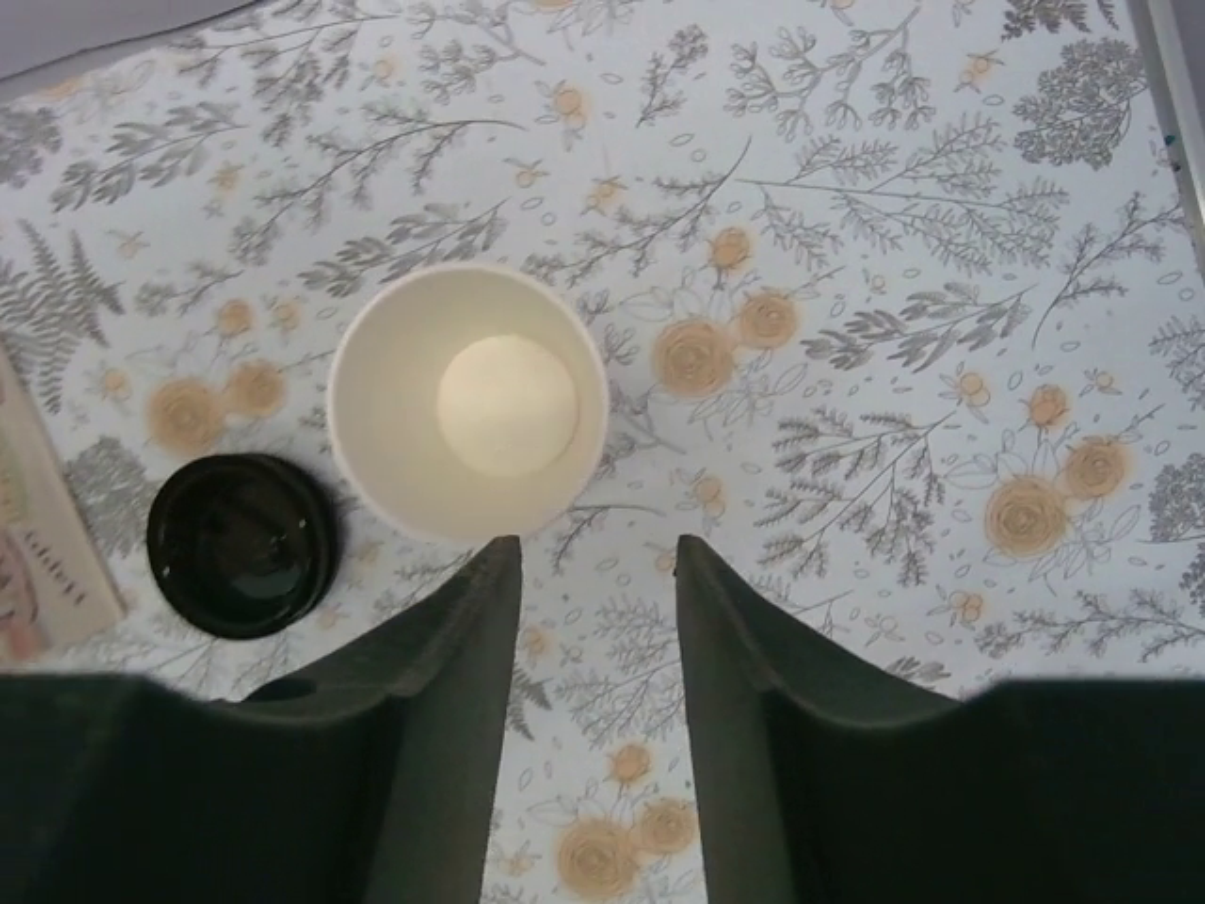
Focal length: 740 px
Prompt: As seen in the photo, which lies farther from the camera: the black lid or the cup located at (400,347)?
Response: the black lid

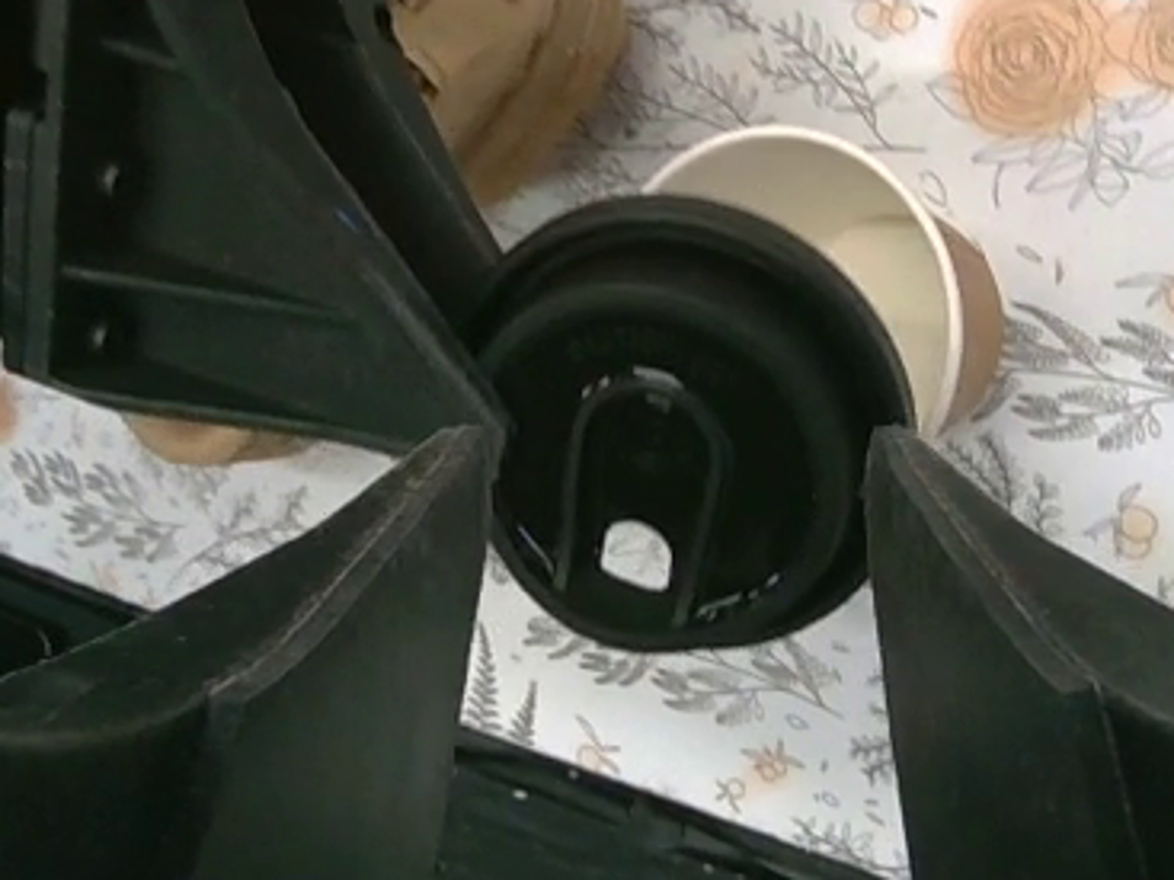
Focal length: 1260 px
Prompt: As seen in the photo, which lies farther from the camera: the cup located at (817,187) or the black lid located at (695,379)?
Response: the cup

